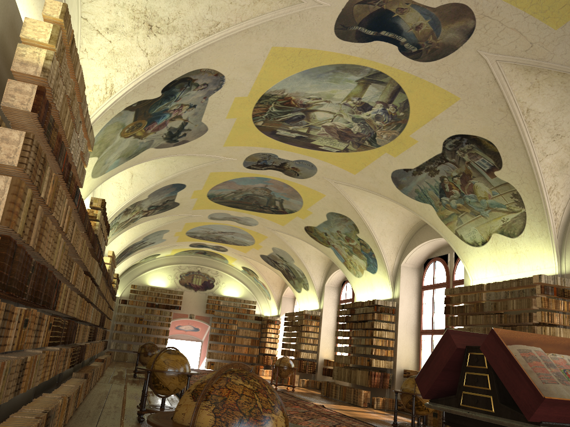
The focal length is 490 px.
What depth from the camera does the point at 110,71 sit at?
866 cm

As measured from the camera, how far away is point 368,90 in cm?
1120

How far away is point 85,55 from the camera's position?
27.7 feet

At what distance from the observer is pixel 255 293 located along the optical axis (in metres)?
35.1

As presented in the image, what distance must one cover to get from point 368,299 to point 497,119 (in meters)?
11.6

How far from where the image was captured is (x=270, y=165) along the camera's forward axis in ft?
53.7

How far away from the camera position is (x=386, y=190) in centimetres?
1551

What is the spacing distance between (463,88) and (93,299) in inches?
452

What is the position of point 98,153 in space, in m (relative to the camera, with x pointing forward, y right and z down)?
(10.36, -3.92, -1.48)

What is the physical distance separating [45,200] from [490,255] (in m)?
11.6

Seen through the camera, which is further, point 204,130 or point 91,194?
point 91,194

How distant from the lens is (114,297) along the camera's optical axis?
2829 centimetres

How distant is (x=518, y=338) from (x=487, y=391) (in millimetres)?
574

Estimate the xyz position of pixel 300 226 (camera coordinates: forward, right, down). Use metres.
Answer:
(21.79, 0.70, 0.12)

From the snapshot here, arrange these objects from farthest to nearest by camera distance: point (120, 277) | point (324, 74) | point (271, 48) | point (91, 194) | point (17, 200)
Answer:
1. point (120, 277)
2. point (91, 194)
3. point (324, 74)
4. point (271, 48)
5. point (17, 200)

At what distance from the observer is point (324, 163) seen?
50.7 feet

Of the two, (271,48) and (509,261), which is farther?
(509,261)

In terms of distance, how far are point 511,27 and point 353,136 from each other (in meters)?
5.44

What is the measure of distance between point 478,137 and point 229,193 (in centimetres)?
1064

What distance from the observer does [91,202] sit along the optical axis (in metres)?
12.3

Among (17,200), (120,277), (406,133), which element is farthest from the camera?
(120,277)

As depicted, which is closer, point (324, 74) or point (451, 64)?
point (451, 64)

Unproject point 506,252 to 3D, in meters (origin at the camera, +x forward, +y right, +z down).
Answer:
(13.03, 5.86, 0.78)
